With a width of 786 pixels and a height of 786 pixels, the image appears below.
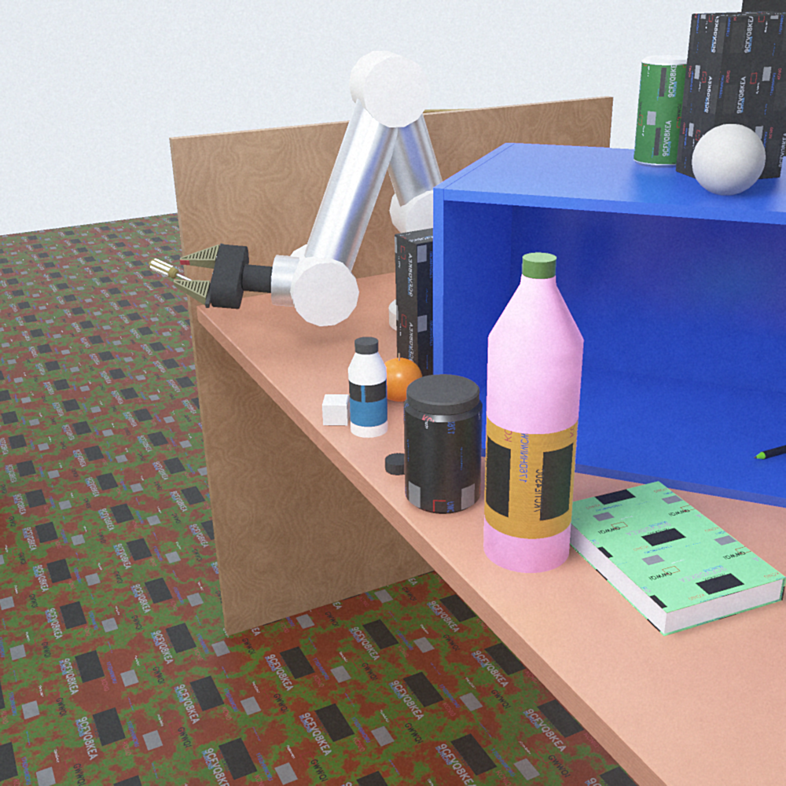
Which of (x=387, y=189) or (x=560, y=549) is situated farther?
(x=387, y=189)

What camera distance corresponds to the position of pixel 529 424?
87.9cm

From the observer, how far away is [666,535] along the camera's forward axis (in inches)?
37.59

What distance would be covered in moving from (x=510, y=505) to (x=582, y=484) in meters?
0.210

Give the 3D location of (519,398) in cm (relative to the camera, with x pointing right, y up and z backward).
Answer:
(11.6, -0.5, -87.2)

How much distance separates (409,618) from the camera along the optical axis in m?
2.048

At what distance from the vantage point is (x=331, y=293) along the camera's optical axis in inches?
55.78

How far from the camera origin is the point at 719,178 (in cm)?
96.5

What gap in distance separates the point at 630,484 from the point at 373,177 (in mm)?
611

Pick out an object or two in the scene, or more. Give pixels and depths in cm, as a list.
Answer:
- can [659,110]: 110.5 cm
- screwdriver [165,269]: 145.6 cm

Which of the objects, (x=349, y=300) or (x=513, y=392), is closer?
(x=513, y=392)

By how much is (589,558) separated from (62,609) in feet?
4.927

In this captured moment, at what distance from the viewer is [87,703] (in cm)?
182.8

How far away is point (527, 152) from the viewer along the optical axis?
4.058 feet

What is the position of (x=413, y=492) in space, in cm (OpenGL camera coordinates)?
(2.3, -11.0, -105.0)

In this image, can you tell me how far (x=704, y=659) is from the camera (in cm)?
82.5

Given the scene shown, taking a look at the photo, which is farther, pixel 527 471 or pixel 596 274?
pixel 596 274

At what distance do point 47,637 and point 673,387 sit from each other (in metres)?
1.418
